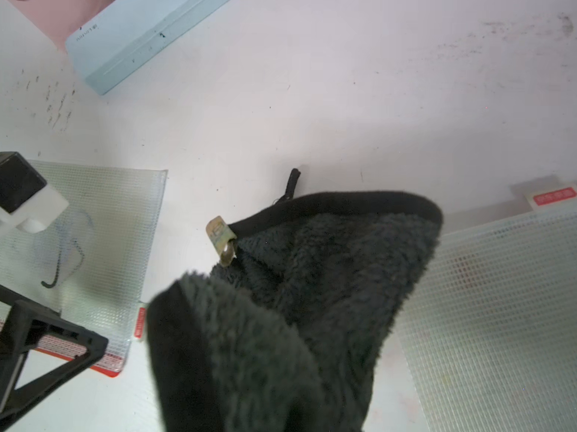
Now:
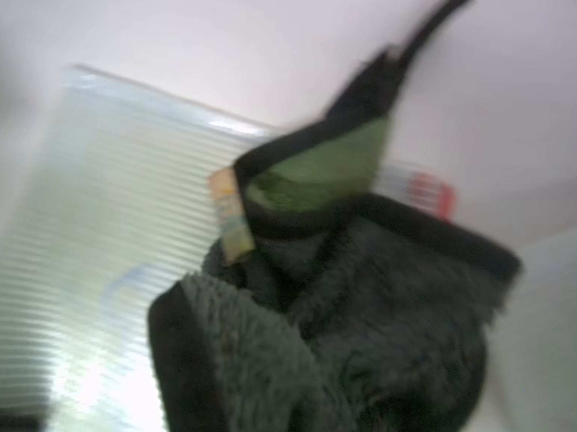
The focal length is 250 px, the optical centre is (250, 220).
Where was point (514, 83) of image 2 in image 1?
[395, 172]
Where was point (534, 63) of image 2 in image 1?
[405, 162]
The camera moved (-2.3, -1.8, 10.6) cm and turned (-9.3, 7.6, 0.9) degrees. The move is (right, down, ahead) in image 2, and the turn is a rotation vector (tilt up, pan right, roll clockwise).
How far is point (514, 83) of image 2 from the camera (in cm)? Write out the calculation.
Same point in image 1: (395, 172)
Lens distortion: small, but non-square pixels can throw off triangulation
Depth: about 10.8 cm
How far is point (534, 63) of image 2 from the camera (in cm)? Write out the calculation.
Same point in image 1: (405, 162)
Lens distortion: small, but non-square pixels can throw off triangulation
Depth: about 10.8 cm
